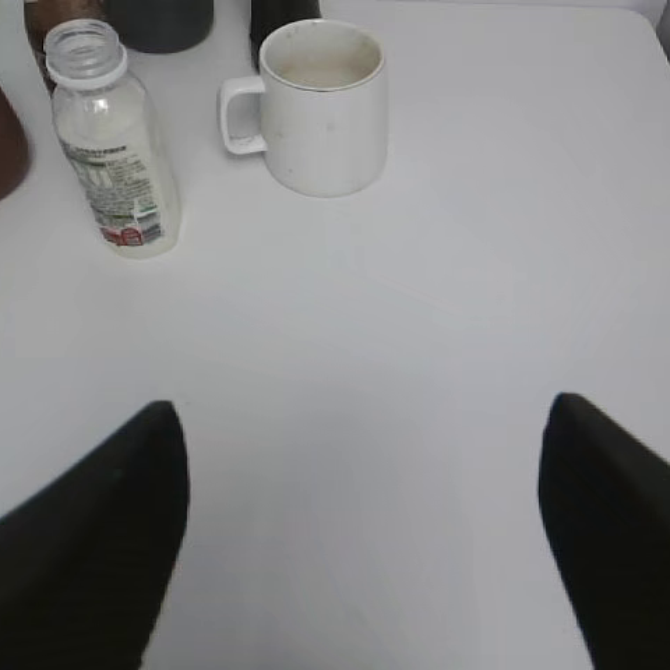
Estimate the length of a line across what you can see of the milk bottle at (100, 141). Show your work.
Physical size: about 4.9 cm
Endpoints: (64, 152), (154, 125)
Apparent size = sqrt((154 - 64)^2 + (152 - 125)^2) = 94 px
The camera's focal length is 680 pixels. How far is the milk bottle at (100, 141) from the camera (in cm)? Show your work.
Depth = focal length * physical size / apparent size = 680 * 4.9 / 94 = 35.4 cm
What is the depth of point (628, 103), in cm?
55.3
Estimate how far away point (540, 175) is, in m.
0.499
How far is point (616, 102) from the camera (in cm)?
55.4
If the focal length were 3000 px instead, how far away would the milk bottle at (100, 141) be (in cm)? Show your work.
Depth = focal length * physical size / apparent size = 3000 * 4.9 / 94 = 156.4 cm
